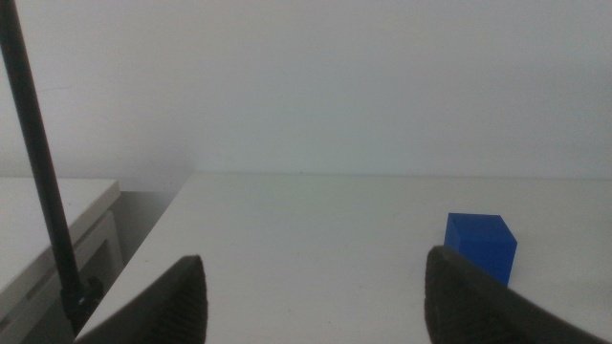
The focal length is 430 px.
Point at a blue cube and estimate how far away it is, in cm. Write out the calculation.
Pixel: (482, 246)
Edges: (450, 215), (513, 258)
Apparent span = sqrt((513 - 450)^2 + (258 - 215)^2) = 76 px
Real span ≈ 6.8 cm
Depth = focal length * real span / apparent span = 430 * 6.8 / 76 = 38.5 cm
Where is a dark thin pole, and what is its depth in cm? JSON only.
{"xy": [43, 191], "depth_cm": 44.8}
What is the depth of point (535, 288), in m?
0.416
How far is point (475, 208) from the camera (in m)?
0.565
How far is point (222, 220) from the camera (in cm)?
55.1
